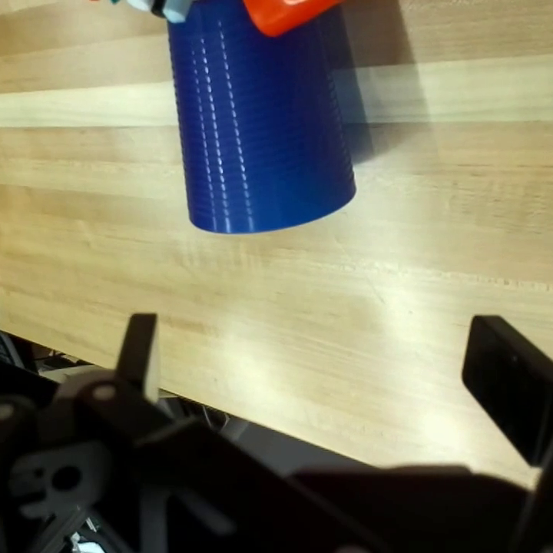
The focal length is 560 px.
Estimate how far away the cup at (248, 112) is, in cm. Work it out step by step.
Physical size ≈ 6.9 cm
Edge pixels: (178, 120), (337, 104)
Apparent size = sqrt((337 - 178)^2 + (120 - 104)^2) = 160 px
Distance = focal length * physical size / apparent size = 560 * 6.9 / 160 = 24.1 cm
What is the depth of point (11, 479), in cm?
9.2
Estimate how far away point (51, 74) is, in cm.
38.1
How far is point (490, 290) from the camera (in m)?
0.283
